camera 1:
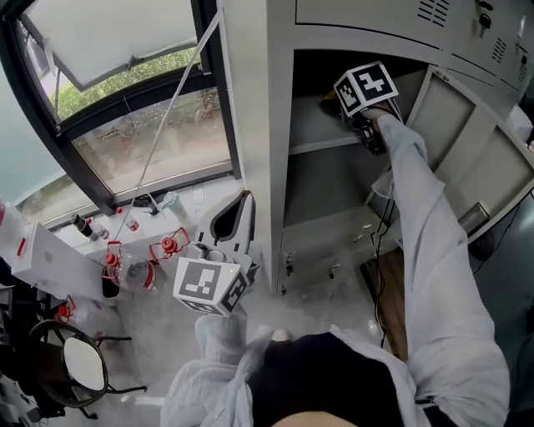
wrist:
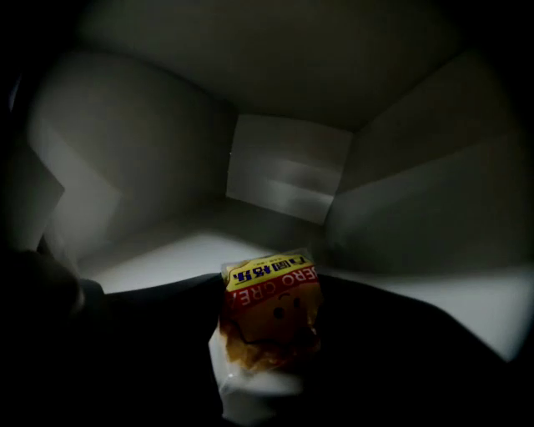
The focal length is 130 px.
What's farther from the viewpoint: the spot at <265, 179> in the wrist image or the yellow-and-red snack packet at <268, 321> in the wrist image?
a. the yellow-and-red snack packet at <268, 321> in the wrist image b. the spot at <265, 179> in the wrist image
b
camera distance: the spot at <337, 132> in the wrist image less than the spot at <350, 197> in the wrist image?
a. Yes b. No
b
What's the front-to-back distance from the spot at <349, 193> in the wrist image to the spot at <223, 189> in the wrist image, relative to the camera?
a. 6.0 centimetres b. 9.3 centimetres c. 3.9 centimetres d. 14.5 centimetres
d
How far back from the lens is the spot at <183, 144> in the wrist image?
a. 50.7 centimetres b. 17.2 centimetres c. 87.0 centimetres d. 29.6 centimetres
b
